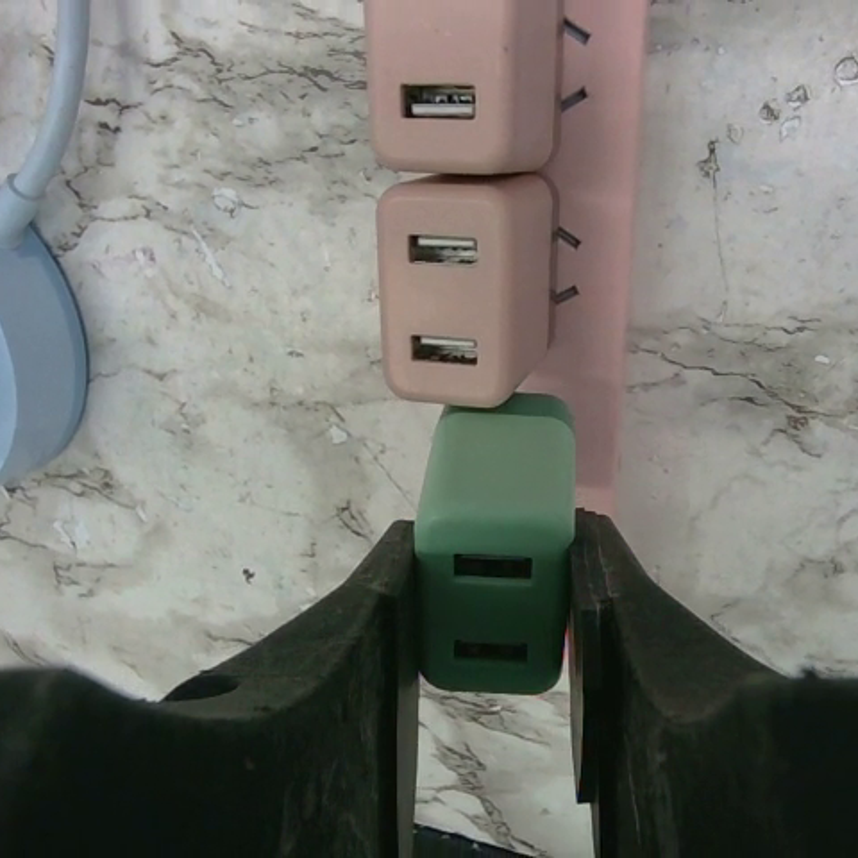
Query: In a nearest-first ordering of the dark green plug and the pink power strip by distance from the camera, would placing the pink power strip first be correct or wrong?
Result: Wrong.
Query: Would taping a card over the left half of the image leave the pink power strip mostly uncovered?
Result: Yes.
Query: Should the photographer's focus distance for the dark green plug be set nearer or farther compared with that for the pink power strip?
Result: Nearer.
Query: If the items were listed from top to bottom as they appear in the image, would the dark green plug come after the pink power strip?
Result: Yes.
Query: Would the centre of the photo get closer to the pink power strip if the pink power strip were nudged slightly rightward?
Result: No.
